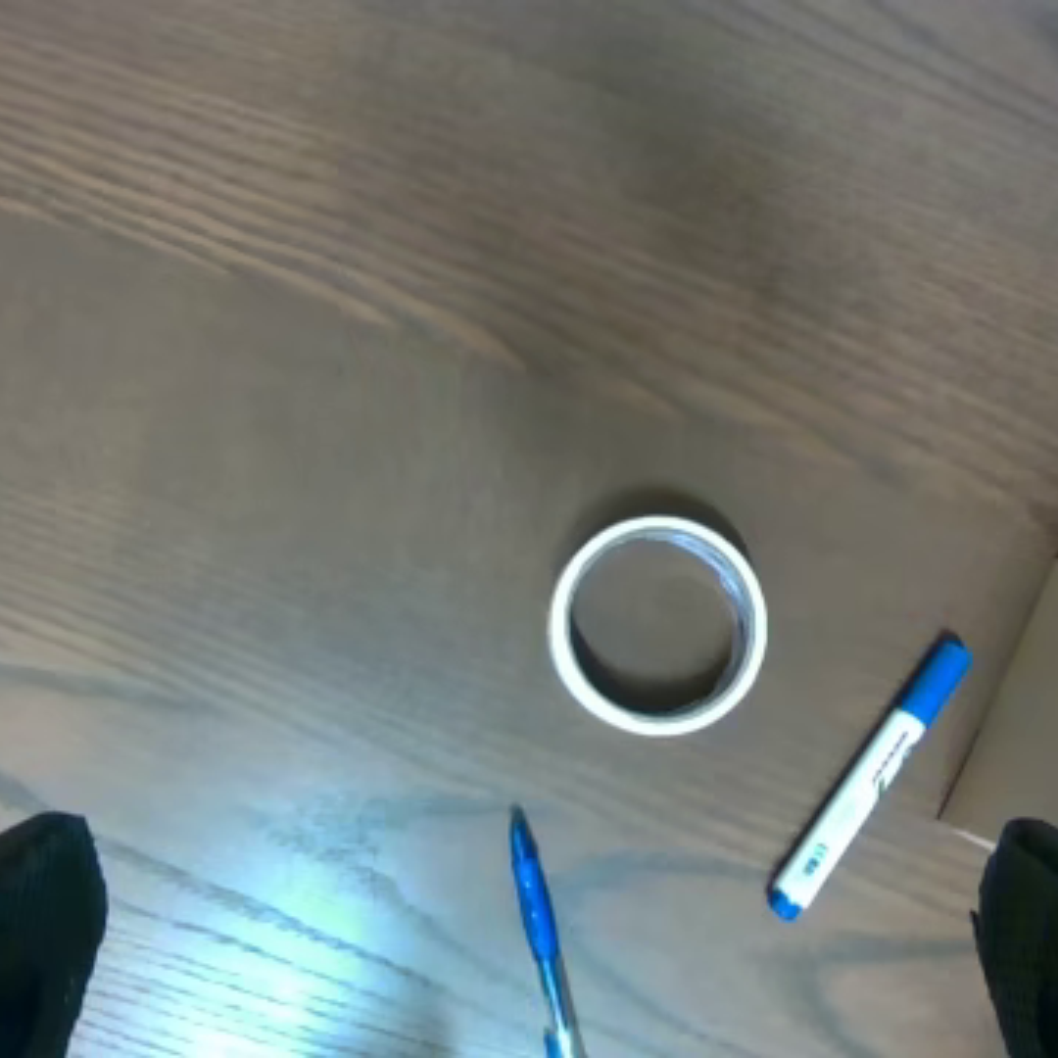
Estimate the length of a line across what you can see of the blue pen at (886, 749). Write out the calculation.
Actual size ≈ 14.1 cm
Edge pixels: (776, 913), (959, 643)
Apparent size = sqrt((959 - 776)^2 + (913 - 643)^2) = 326 px
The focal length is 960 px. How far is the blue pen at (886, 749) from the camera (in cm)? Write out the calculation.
Distance from the camera = focal length * actual size / apparent size = 960 * 14.1 / 326 = 41.5 cm
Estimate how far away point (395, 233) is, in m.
0.434
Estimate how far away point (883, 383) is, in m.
0.442
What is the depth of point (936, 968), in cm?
41.2
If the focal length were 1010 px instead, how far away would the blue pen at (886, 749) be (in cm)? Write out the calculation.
Distance from the camera = focal length * actual size / apparent size = 1010 * 14.1 / 326 = 43.7 cm
